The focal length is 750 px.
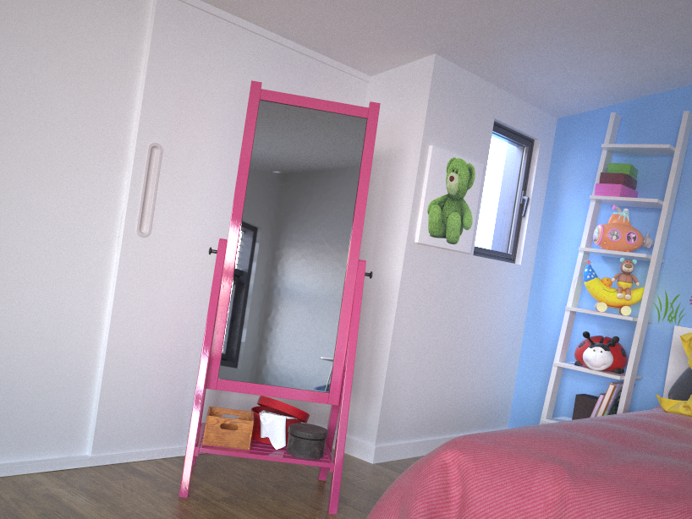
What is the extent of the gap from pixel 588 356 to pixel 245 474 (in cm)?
174

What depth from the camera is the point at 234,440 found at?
8.56 feet

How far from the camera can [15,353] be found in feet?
8.07

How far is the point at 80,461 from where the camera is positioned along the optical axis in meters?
2.65

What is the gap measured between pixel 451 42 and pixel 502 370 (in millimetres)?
1819

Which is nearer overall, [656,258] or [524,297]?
[656,258]

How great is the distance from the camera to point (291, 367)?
8.94ft

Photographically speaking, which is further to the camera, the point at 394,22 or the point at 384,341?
the point at 384,341

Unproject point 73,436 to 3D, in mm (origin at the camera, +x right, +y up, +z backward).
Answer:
(-978, -635, -2650)

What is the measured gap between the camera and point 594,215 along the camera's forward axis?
3894 mm

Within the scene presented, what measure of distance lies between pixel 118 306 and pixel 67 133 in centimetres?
63

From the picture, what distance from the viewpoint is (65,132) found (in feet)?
8.23

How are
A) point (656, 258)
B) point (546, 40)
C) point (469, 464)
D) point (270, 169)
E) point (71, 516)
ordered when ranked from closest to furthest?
point (469, 464)
point (71, 516)
point (270, 169)
point (546, 40)
point (656, 258)

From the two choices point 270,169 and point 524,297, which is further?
point 524,297

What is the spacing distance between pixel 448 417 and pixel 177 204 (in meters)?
1.79

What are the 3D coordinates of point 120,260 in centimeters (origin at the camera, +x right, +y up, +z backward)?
(-82, 0, -269)

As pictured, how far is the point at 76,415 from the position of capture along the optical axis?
2650 millimetres

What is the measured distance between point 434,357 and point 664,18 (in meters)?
1.77

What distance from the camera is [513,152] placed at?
160 inches

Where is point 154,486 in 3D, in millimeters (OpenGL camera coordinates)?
(-668, -792, -2579)

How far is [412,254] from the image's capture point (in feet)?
11.1

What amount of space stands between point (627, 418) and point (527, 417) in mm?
1494

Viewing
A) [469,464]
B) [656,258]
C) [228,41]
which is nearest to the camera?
[469,464]
